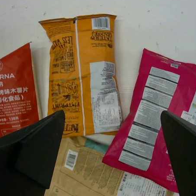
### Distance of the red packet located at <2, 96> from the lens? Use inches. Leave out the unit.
14.1

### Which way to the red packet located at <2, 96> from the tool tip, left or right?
left

